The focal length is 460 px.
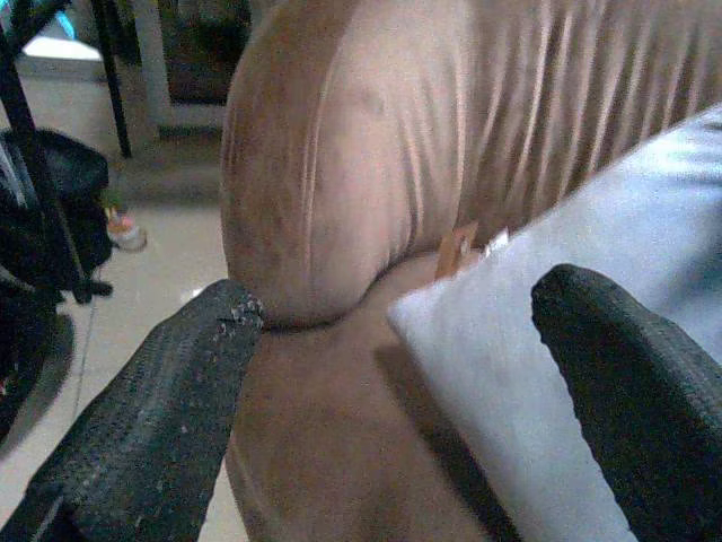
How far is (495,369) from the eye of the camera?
278mm

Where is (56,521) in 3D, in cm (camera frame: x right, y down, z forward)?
(-3.5, 2.8, 5.2)

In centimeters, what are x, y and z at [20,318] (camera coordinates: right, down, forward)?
(-60.0, 8.3, 80.7)

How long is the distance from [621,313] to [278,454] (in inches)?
15.56

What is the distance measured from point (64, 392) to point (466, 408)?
2.688ft

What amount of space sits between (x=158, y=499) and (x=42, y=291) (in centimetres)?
100.4

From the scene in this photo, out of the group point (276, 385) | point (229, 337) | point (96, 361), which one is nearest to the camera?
point (229, 337)

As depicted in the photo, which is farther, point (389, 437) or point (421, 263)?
point (421, 263)

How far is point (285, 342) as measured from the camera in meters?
0.504

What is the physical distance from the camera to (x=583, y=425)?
0.290 ft

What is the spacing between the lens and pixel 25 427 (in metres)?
0.788

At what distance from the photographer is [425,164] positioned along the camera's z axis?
1.821 ft

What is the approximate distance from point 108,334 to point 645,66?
3.372ft

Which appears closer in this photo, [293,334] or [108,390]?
[108,390]

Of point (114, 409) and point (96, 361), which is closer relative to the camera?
point (114, 409)

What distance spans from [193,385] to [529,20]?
2.081 ft

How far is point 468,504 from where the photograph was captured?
0.382 m

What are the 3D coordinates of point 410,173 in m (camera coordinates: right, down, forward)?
(0.055, -0.114, 0.535)

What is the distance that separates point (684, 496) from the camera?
6.3 centimetres

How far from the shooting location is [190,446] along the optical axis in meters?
0.069

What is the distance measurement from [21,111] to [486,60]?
2.298ft

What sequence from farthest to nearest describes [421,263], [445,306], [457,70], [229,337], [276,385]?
[421,263], [457,70], [276,385], [445,306], [229,337]

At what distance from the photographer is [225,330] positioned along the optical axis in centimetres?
8.3
